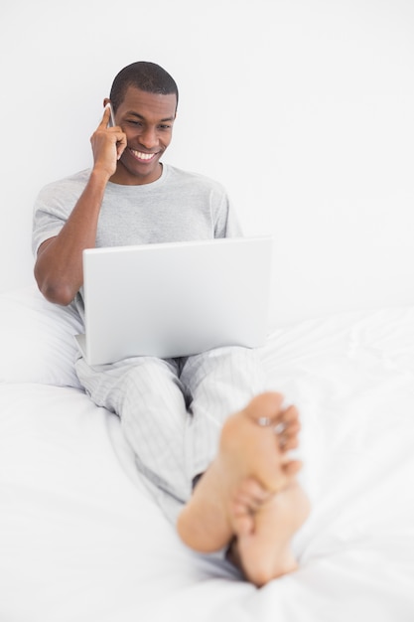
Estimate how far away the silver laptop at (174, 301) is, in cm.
134.9
